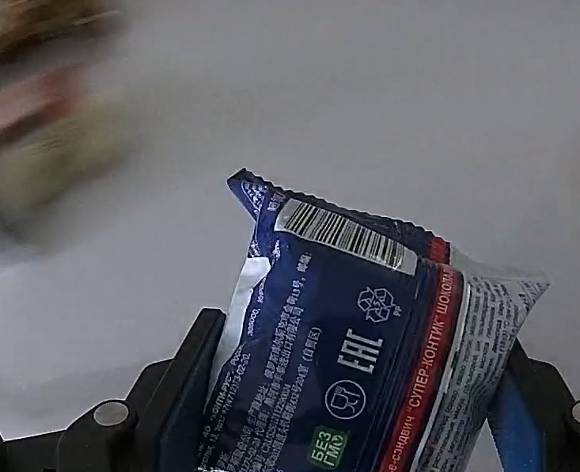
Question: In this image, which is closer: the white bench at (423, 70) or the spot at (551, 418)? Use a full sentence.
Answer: The nearer to the camera, of the white bench at (423, 70) and the spot at (551, 418), is the spot at (551, 418).

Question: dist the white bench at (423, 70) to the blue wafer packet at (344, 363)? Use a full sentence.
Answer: The white bench at (423, 70) and the blue wafer packet at (344, 363) are 16.8 cm apart.

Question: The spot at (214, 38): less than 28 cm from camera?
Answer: yep

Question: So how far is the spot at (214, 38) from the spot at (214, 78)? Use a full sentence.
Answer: Taking depth into account, the spot at (214, 38) and the spot at (214, 78) are 2.5 cm apart.

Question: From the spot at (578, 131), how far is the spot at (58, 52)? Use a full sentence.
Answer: The direct distance between the spot at (578, 131) and the spot at (58, 52) works out to 26.9 cm.

